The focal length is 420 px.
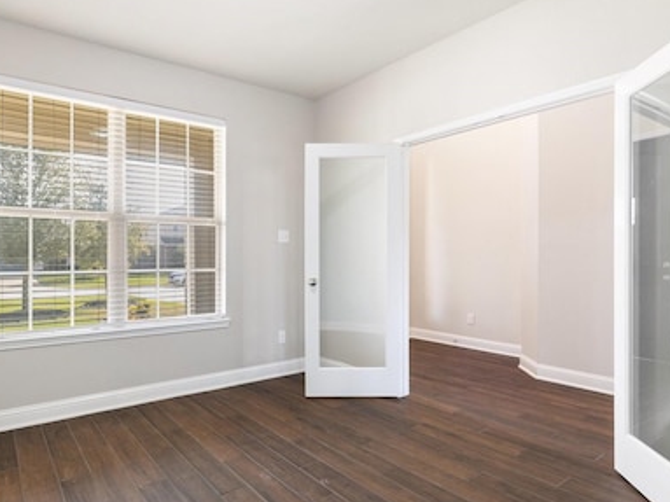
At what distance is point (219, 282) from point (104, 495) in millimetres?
2038

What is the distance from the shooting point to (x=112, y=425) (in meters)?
2.67

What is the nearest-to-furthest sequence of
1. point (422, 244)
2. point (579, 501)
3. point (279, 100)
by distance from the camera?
point (579, 501) < point (279, 100) < point (422, 244)

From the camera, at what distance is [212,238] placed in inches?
145

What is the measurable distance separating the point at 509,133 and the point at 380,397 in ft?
12.0

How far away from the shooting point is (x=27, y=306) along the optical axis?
8.74ft

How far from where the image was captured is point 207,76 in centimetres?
361

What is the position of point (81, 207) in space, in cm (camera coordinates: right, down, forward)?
(-193, -33, 292)

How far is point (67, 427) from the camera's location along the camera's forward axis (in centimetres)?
261

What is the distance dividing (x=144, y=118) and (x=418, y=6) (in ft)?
7.24

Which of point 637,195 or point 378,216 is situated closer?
point 637,195

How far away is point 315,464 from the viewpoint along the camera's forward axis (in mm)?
2323

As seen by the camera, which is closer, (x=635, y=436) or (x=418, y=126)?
(x=635, y=436)

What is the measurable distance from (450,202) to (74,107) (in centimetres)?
465

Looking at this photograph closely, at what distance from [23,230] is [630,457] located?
12.8 feet

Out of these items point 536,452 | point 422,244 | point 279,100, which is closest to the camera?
point 536,452

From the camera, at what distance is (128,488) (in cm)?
196

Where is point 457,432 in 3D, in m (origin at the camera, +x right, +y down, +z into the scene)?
(0.79, 1.22, 2.86)

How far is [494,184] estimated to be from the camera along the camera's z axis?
5.52m

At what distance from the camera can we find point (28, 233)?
269 centimetres

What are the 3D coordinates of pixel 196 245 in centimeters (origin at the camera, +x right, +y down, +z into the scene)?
(-126, -4, 359)

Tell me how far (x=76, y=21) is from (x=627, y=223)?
3610mm

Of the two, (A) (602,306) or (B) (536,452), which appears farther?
(A) (602,306)
